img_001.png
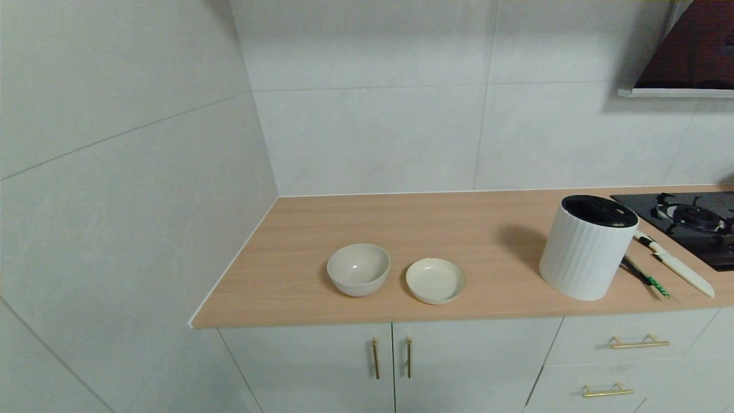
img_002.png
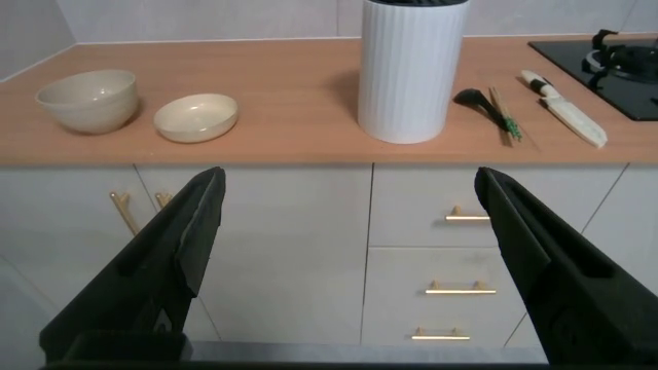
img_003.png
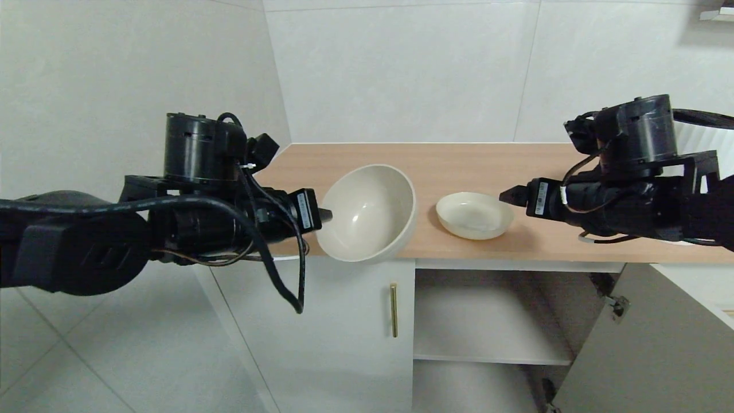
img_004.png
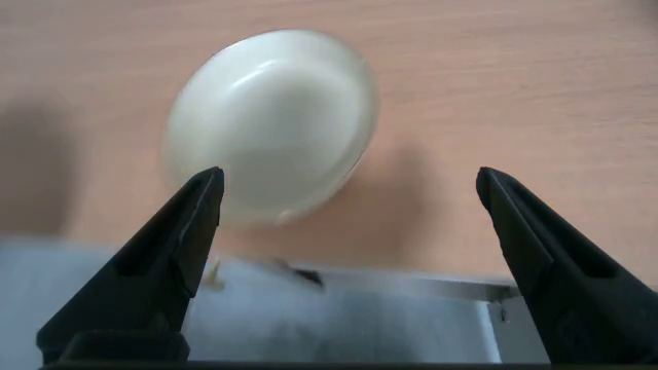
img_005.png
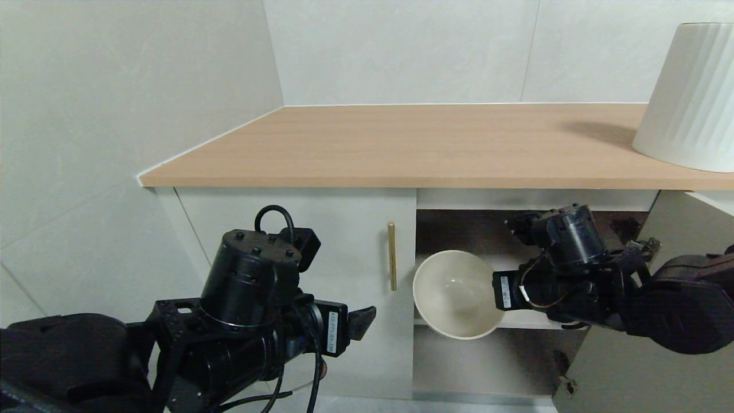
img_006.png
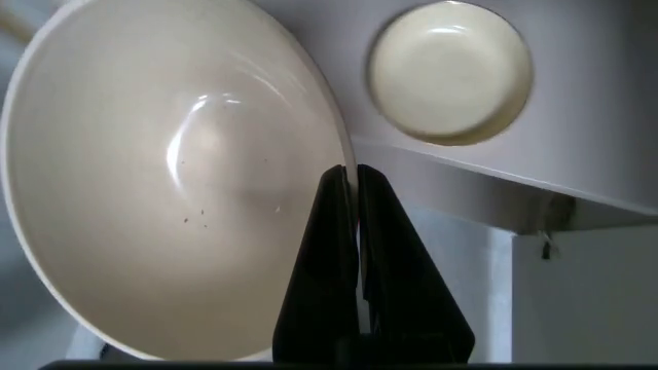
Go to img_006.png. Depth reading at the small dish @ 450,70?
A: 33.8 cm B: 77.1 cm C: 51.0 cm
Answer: A: 33.8 cm
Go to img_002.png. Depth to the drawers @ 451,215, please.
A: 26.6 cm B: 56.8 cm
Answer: B: 56.8 cm
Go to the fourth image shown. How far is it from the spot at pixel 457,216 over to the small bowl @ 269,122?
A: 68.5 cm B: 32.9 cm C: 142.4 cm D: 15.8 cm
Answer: D: 15.8 cm
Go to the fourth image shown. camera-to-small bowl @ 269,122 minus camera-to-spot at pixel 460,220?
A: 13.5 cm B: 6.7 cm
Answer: B: 6.7 cm
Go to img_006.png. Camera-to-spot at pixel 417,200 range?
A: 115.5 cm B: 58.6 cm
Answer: B: 58.6 cm
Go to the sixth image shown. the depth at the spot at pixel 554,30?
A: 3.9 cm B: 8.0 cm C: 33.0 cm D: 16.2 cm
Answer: C: 33.0 cm
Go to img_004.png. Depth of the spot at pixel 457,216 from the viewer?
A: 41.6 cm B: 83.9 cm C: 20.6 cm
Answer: C: 20.6 cm
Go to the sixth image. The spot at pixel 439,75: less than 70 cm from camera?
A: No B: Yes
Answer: B: Yes
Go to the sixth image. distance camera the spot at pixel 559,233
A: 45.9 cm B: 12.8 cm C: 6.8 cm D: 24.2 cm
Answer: A: 45.9 cm
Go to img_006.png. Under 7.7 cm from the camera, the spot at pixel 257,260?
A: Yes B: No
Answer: B: No
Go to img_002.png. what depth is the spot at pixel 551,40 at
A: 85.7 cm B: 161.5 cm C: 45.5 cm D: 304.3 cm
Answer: A: 85.7 cm
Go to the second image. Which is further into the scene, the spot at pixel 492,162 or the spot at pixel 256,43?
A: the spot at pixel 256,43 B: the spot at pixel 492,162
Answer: A: the spot at pixel 256,43
